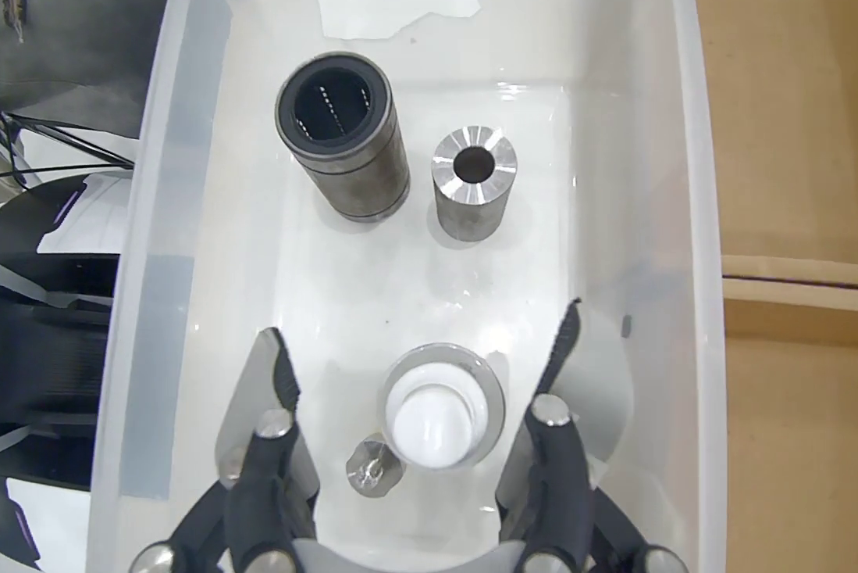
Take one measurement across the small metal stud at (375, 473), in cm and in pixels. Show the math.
Actual size ~ 2.4 cm
Opposite edges: (356, 446), (388, 491)
Apparent size = sqrt((388 - 356)**2 + (491 - 446)**2) = 55 px
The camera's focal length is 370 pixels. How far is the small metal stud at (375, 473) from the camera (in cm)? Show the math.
Depth = focal length * actual size / apparent size = 370 * 2.4 / 55 = 16.1 cm
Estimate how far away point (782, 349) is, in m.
0.186
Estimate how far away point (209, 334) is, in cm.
21.9
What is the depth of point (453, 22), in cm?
18.3
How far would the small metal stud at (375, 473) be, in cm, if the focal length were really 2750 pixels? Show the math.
Depth = focal length * actual size / apparent size = 2750 * 2.4 / 55 = 120.0 cm
